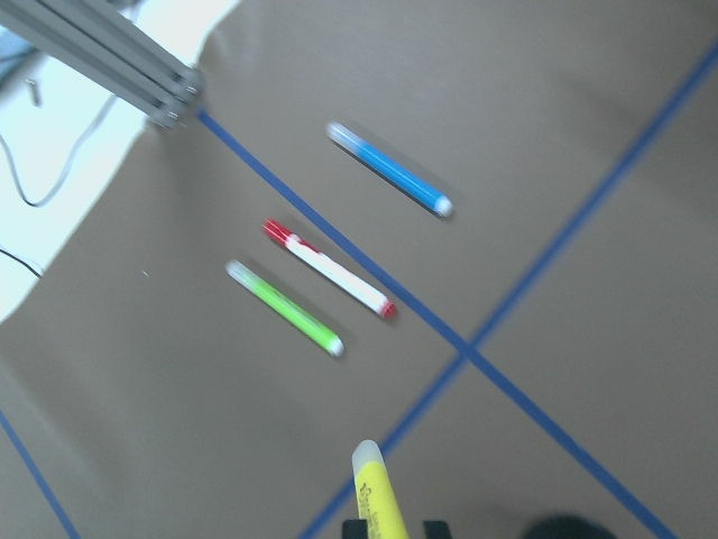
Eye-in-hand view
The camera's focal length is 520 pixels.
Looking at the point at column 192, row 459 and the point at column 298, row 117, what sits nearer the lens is the point at column 192, row 459.
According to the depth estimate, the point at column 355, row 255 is 490 mm from the camera.
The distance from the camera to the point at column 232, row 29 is 638 mm.
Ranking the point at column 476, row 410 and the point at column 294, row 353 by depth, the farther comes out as the point at column 294, row 353.
